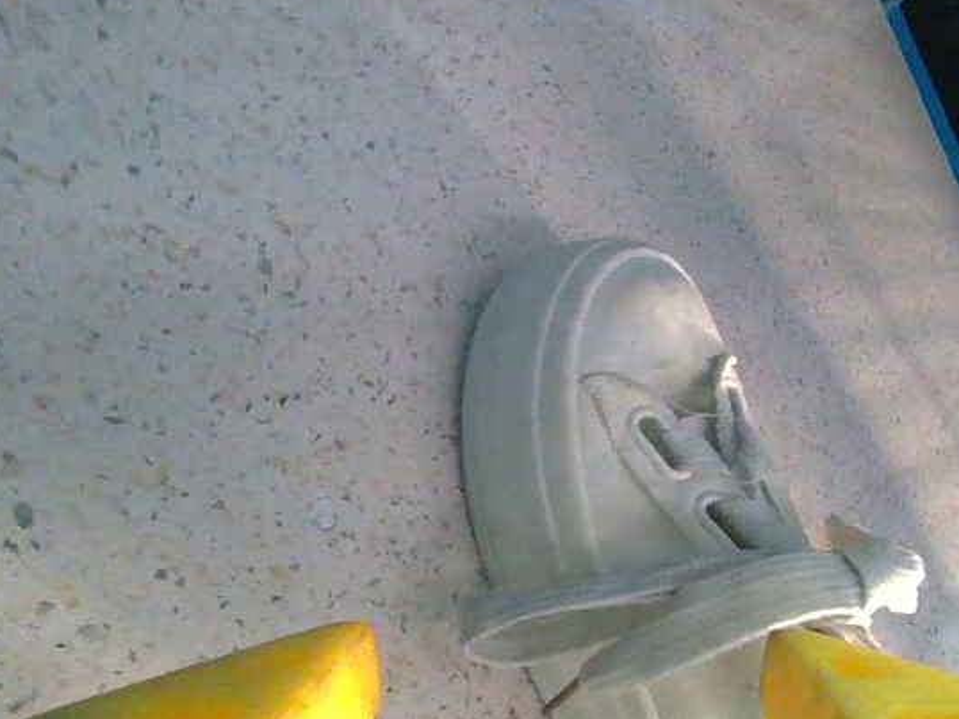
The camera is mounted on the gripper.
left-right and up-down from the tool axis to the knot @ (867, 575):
7.1cm to the right, 3.7cm down.
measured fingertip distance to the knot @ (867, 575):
10.2cm.
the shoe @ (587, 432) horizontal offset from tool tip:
0.4cm to the right.
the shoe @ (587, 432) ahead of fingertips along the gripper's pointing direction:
9.9cm.
